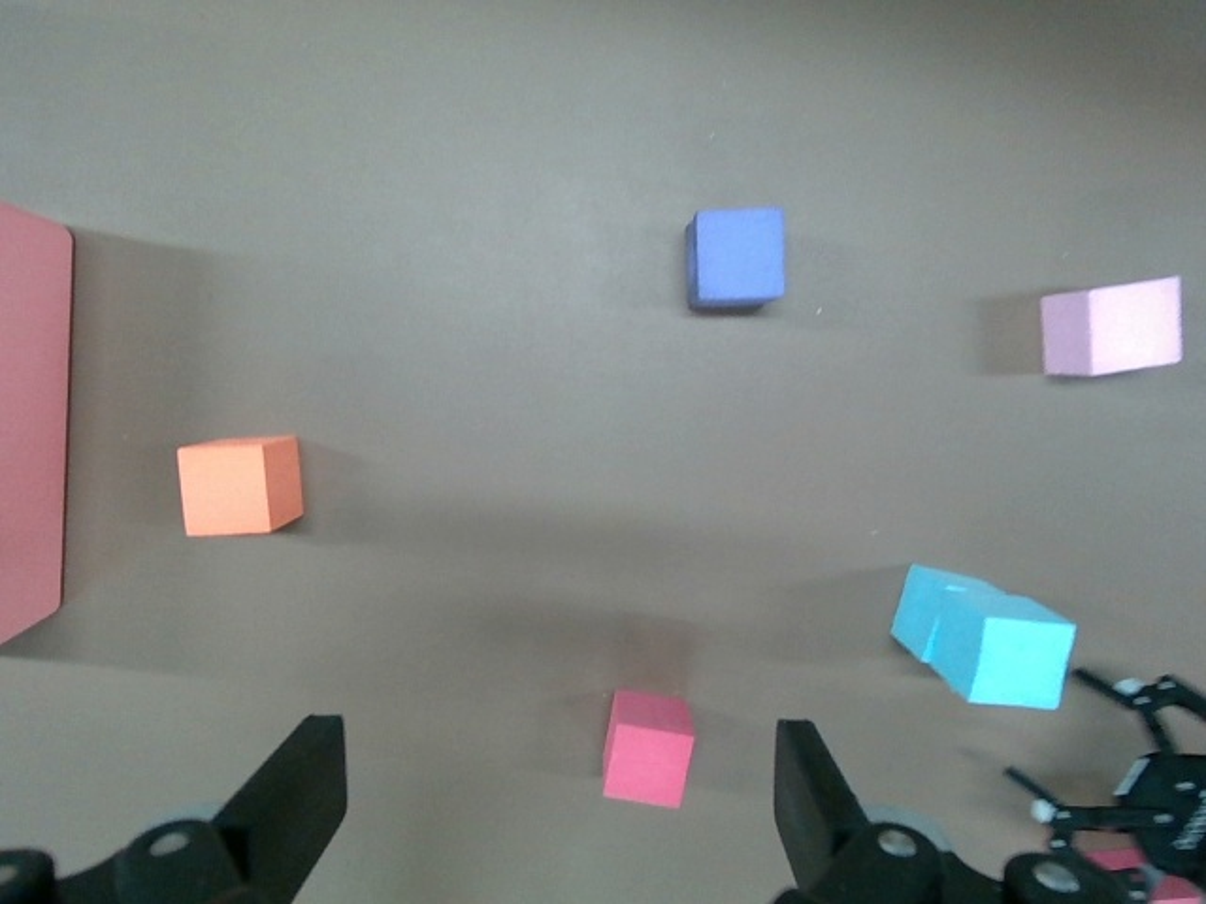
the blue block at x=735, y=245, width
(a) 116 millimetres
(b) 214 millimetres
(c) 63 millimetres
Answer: (c) 63 millimetres
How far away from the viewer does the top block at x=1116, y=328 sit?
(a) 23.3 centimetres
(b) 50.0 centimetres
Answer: (b) 50.0 centimetres
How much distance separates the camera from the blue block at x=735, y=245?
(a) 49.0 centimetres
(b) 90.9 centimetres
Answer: (a) 49.0 centimetres
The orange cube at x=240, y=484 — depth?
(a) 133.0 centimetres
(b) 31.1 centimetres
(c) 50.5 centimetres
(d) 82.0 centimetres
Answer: (c) 50.5 centimetres
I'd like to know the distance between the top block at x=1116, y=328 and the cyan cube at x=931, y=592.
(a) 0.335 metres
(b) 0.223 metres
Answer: (b) 0.223 metres
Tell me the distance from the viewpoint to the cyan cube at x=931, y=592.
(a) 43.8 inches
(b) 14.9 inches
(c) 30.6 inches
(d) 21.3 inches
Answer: (d) 21.3 inches
